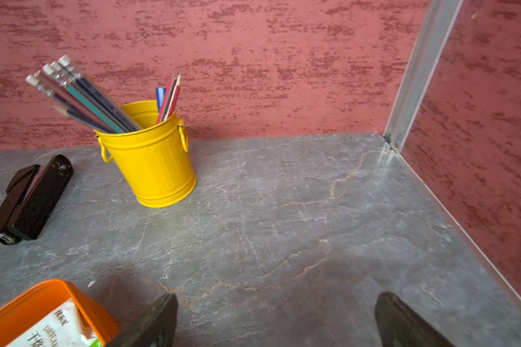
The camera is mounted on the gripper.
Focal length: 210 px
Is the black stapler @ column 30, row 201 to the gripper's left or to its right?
left
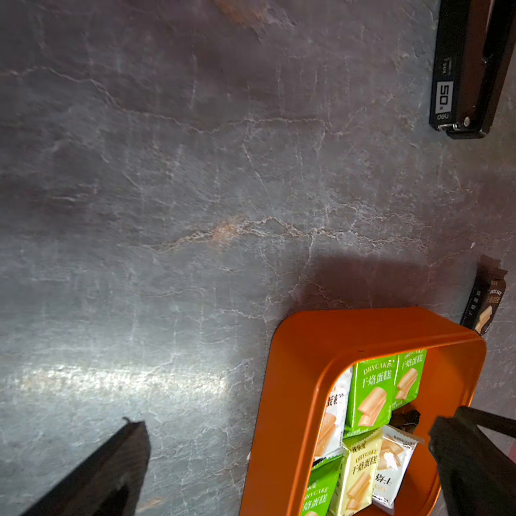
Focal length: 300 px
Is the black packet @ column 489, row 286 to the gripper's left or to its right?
right
